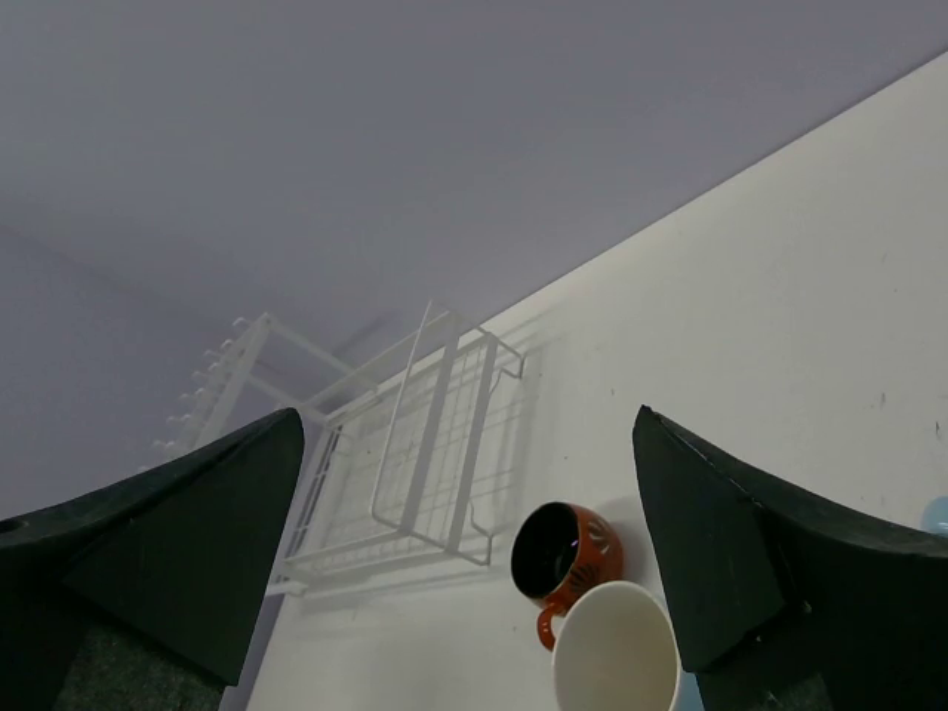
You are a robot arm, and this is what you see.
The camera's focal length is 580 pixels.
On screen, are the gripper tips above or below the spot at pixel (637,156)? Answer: Below
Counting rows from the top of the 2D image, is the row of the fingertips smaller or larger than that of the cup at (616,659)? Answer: Smaller
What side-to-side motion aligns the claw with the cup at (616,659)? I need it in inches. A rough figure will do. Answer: Right by 3 inches
